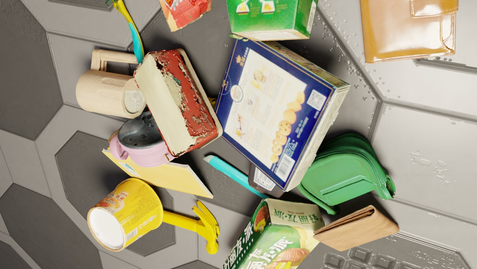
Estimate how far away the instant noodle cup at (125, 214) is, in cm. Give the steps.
Opposite edges: (92, 234), (156, 194)
Real size ≈ 16.9 cm
Size in pixels = √((156 - 92)² + (234 - 194)²) = 75 px
Focal length ≈ 340 px
Depth = focal length · real size / size in pixels = 340 · 16.9 / 75 = 76.6 cm
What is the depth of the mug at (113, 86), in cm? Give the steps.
Opposite edges: (75, 96), (143, 96)
Real size ≈ 13.0 cm
Size in pixels = 143 - 75 = 68 px
Depth = focal length · real size / size in pixels = 340 · 13.0 / 68 = 65.0 cm
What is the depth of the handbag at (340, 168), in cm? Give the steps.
Opposite edges: (301, 192), (373, 148)
Real size ≈ 13.5 cm
Size in pixels = √((373 - 301)² + (192 - 148)²) = 84 px
Depth = focal length · real size / size in pixels = 340 · 13.5 / 84 = 54.6 cm
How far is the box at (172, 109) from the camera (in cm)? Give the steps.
Opposite edges: (153, 52), (200, 148)
Real size ≈ 17.9 cm
Size in pixels = √((200 - 153)² + (148 - 52)²) = 107 px
Depth = focal length · real size / size in pixels = 340 · 17.9 / 107 = 56.9 cm
